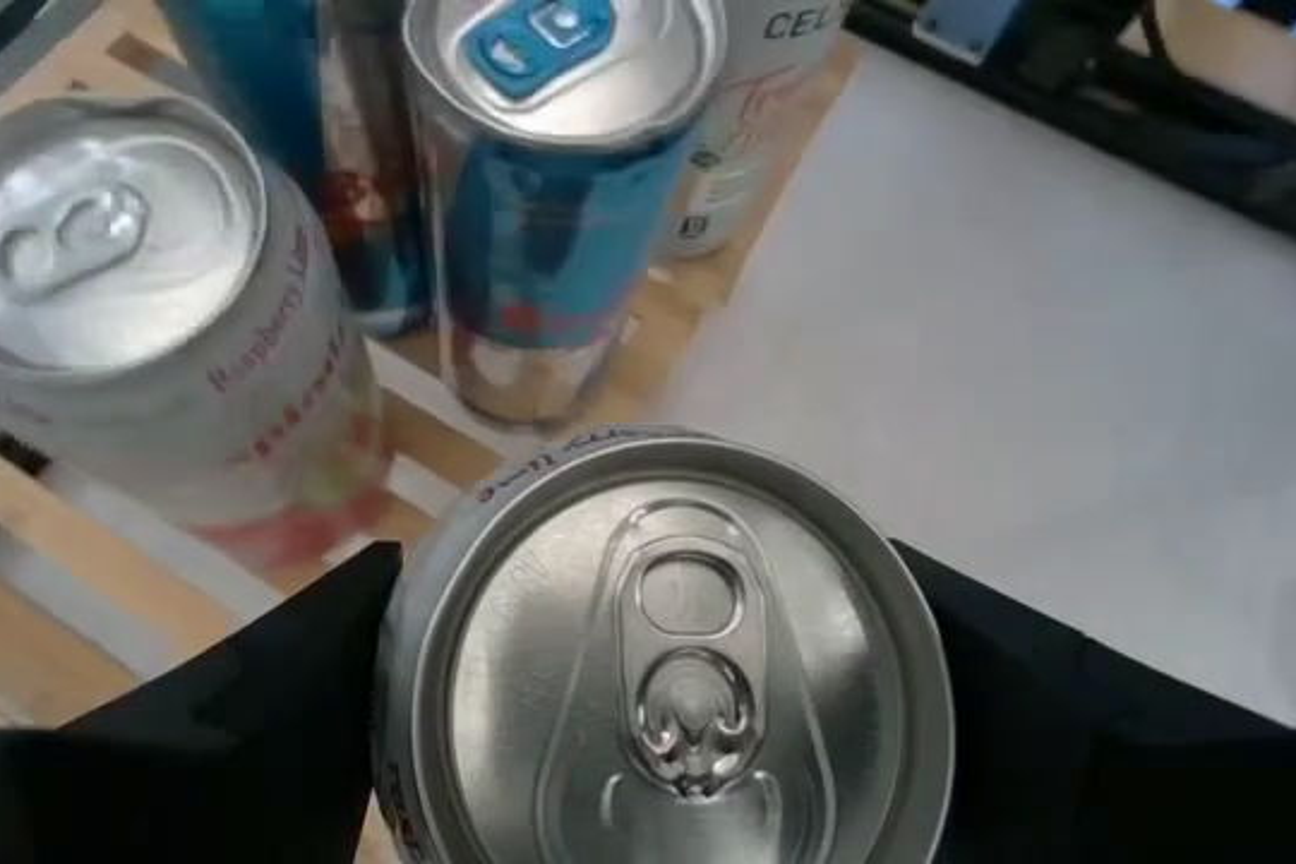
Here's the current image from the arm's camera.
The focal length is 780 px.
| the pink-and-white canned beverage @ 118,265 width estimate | 5.9 centimeters |
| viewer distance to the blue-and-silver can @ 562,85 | 11.9 centimeters |
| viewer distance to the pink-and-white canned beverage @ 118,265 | 11.6 centimeters |
